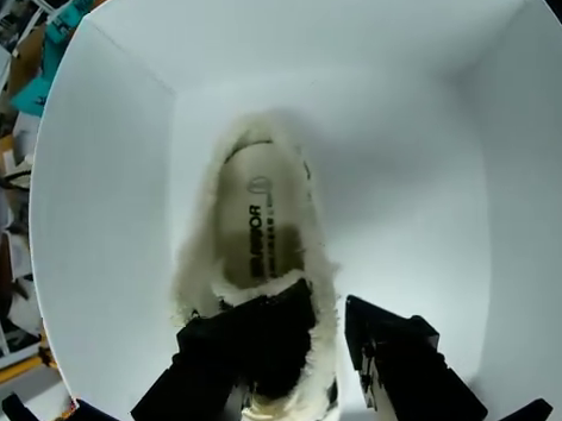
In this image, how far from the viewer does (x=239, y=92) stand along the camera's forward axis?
0.204m

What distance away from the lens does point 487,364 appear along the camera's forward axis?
150 mm

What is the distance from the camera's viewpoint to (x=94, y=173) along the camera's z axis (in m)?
0.125

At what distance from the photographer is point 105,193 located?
0.135 meters

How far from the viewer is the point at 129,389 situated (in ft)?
0.371

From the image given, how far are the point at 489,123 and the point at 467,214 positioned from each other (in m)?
0.086

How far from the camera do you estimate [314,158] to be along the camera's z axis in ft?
0.634

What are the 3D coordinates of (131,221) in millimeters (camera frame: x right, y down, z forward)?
(-110, 8, 162)

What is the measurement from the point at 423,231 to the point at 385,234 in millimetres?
34

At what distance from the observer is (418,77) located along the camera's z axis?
0.186 m

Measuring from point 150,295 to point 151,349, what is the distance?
4.3cm

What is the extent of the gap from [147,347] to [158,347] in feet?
0.054

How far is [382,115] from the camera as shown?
189 millimetres

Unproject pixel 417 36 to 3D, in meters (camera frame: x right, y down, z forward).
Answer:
(0.103, -0.138, 0.141)

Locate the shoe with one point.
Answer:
(258, 233)

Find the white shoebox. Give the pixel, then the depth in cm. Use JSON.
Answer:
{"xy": [514, 156], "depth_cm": 12.7}

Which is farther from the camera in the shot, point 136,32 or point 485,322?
point 485,322

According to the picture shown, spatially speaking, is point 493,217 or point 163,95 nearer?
point 493,217
